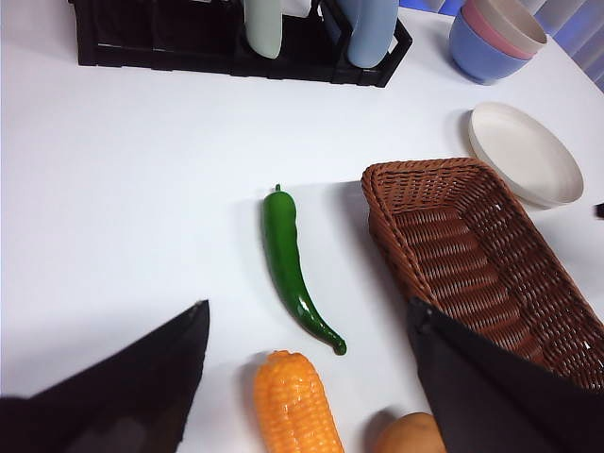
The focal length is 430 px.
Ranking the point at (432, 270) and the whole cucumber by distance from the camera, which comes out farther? The point at (432, 270).
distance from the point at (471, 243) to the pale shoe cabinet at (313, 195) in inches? I can't find the pale shoe cabinet in this picture.
